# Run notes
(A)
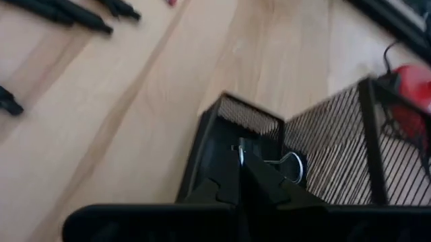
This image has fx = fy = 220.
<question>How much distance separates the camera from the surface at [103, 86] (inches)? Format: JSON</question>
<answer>{"value_in": 6.0}</answer>
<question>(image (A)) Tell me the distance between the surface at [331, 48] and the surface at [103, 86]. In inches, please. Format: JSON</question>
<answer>{"value_in": 11.7}</answer>
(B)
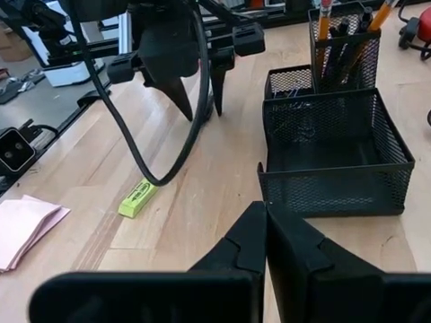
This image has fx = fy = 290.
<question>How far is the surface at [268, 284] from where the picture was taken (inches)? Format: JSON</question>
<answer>{"value_in": 7.8}</answer>
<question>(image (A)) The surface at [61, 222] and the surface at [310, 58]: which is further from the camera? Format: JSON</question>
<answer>{"value": "surface at [310, 58]"}</answer>
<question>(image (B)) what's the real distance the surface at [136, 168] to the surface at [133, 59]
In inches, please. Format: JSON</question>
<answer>{"value_in": 5.4}</answer>
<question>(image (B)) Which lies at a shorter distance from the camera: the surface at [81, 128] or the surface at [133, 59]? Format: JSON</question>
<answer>{"value": "surface at [133, 59]"}</answer>
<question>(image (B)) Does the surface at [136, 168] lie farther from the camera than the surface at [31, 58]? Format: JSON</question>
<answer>{"value": false}</answer>
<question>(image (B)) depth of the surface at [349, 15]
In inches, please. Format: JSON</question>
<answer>{"value_in": 9.3}</answer>
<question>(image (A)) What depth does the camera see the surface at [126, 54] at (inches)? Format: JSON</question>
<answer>{"value_in": 6.6}</answer>
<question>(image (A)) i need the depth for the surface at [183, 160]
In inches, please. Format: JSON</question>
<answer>{"value_in": 6.2}</answer>
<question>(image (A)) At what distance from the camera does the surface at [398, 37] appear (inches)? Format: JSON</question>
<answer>{"value_in": 16.6}</answer>
